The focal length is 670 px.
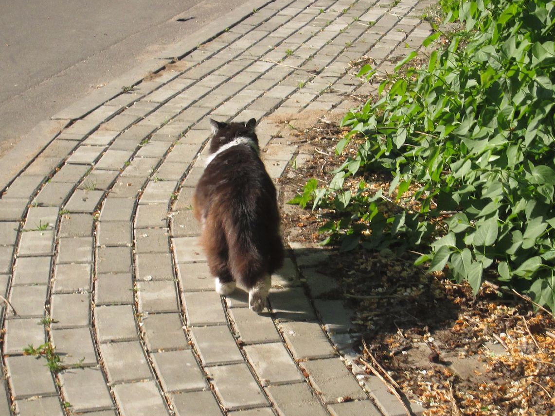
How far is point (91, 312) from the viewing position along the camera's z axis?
4083mm

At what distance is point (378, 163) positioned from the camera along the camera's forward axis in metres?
5.70

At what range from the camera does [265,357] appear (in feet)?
12.5

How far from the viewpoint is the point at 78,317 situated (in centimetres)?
404

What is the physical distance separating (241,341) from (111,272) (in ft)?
3.60

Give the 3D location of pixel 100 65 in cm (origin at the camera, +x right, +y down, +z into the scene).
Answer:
(-212, -172, 801)

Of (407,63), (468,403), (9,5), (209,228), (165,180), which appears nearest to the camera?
(468,403)

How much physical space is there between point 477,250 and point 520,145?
2.31 feet

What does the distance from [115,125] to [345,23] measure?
4.01 m

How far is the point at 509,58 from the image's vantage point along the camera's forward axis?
13.1 feet

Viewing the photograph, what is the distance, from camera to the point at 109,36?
8.81 meters

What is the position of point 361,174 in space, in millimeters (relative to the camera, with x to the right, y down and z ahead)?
(720, -285, 5746)

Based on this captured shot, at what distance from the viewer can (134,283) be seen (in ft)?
14.4

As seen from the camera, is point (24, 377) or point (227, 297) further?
point (227, 297)

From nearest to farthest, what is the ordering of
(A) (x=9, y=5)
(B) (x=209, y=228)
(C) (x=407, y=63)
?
(B) (x=209, y=228) → (C) (x=407, y=63) → (A) (x=9, y=5)

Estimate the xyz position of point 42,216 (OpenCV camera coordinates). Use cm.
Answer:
(-178, 6, 504)

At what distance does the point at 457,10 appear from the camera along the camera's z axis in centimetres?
548

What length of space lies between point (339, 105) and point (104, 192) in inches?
109

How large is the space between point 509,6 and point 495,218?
143 cm

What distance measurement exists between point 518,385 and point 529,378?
0.09 meters

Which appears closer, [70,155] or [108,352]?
[108,352]

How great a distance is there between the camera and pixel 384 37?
28.3 feet

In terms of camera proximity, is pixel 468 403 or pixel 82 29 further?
pixel 82 29
